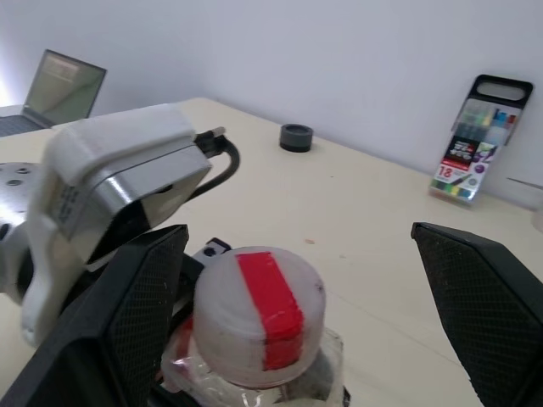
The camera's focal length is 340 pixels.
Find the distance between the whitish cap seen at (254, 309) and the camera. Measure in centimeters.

The camera is 9cm from the whitish cap seen at (254, 309).

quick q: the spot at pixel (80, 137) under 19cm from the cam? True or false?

true

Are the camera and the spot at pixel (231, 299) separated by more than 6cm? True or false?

true

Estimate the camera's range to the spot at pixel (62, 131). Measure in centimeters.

The camera is 9cm from the spot at pixel (62, 131).

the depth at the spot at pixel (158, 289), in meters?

Looks like 0.08m.

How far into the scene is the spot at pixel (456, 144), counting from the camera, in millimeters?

Maybe 508mm.

